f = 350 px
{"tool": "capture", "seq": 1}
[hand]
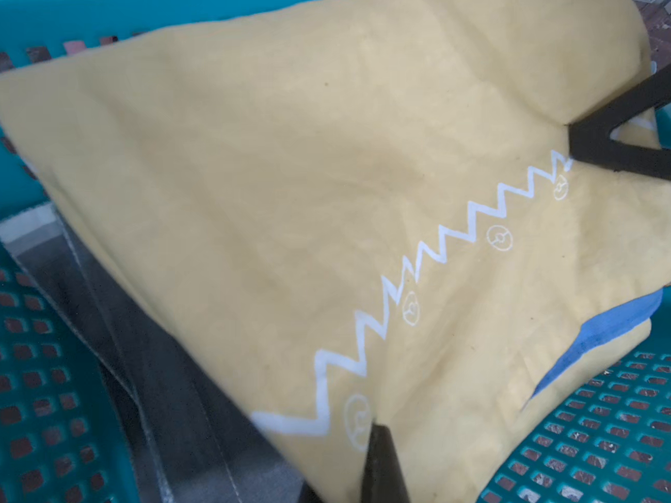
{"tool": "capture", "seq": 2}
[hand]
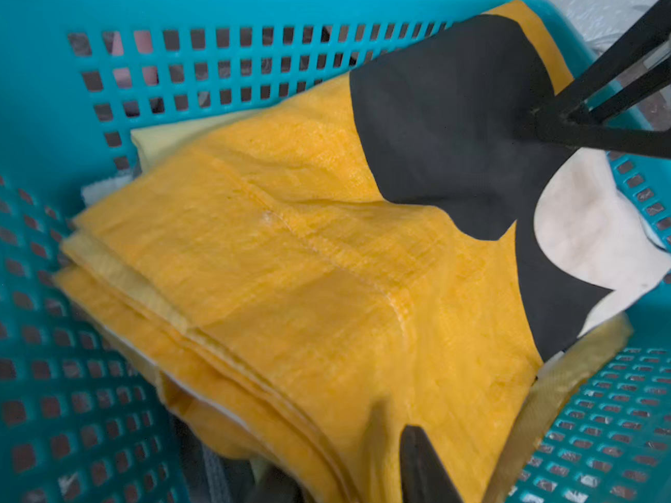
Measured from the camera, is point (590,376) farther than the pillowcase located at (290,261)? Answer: yes
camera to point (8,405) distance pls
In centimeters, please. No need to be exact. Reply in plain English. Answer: Point (8,405) sits about 9 cm away.
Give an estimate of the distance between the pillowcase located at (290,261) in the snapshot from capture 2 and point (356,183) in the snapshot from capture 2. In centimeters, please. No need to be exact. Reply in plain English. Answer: approx 6 cm
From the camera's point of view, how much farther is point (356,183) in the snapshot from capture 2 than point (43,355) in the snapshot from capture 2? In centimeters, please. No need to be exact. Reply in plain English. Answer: Close to 6 cm.
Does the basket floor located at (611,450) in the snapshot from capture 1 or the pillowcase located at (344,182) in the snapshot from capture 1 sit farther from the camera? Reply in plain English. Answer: The basket floor, by depth.
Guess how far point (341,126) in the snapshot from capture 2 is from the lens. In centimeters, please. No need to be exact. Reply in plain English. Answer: 17 cm or so.
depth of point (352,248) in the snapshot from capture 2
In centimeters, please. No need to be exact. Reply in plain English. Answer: I'd say 13 cm.
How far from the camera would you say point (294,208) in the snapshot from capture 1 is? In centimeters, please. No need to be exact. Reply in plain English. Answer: About 11 cm.
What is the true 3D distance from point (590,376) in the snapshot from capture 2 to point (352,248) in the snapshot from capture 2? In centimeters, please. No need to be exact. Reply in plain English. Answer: Approximately 18 cm.
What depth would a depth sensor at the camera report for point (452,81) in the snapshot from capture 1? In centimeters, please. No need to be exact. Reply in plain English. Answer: About 15 cm from the camera.
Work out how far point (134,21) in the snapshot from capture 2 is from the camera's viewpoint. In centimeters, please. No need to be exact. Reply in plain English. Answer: Roughly 13 cm from the viewpoint.
